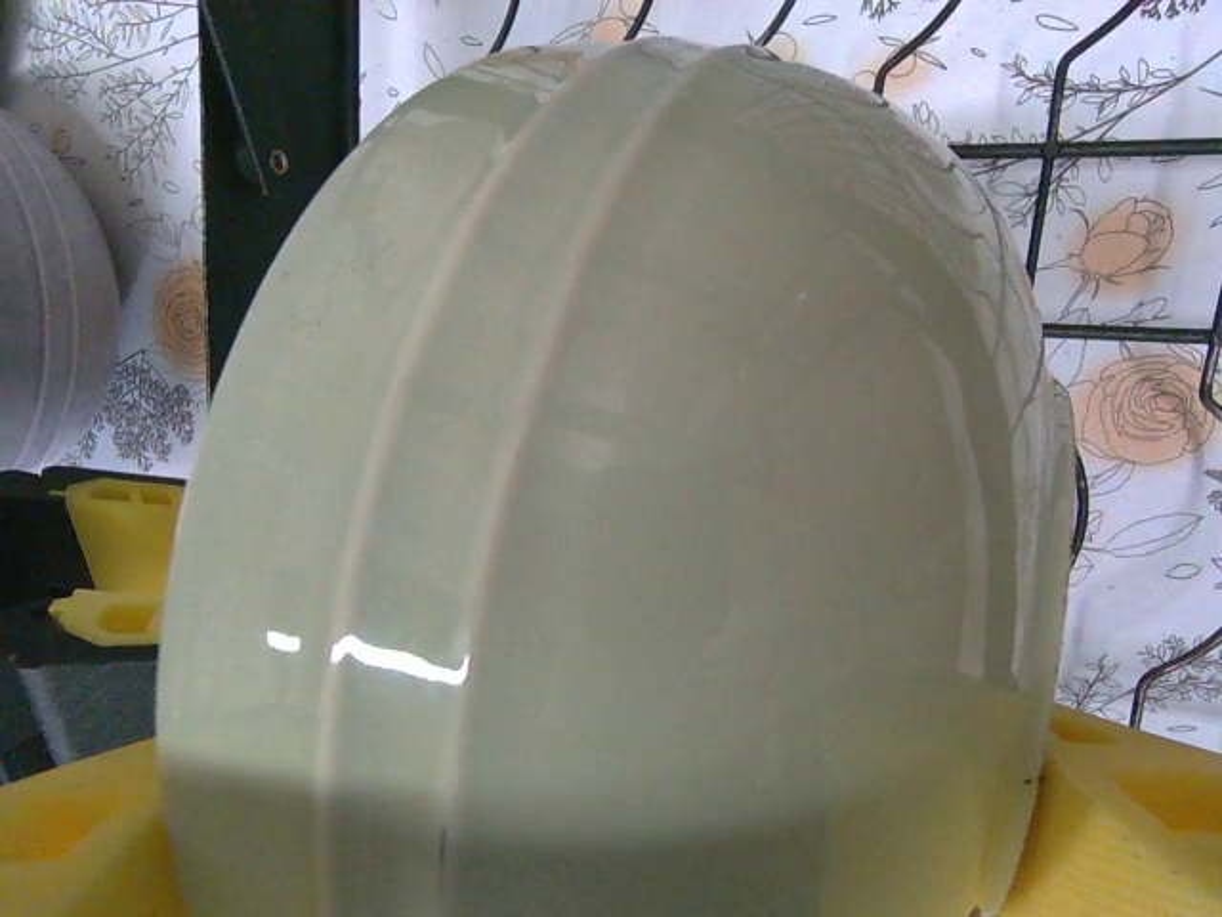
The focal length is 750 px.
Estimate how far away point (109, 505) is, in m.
0.202
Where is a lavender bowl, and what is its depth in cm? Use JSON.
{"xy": [35, 285], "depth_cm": 22.5}
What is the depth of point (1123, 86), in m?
0.166
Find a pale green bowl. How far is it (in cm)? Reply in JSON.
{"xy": [631, 476], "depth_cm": 5.5}
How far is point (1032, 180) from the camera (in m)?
0.175
